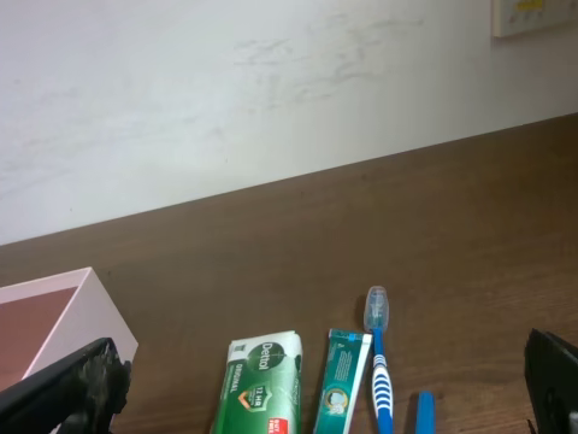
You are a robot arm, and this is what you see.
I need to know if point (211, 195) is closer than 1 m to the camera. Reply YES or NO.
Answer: YES
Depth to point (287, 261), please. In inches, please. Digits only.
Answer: 17.0
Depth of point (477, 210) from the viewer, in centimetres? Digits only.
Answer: 43.0
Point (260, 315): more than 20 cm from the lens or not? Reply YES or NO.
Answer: YES
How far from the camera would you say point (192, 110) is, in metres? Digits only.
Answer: 0.575
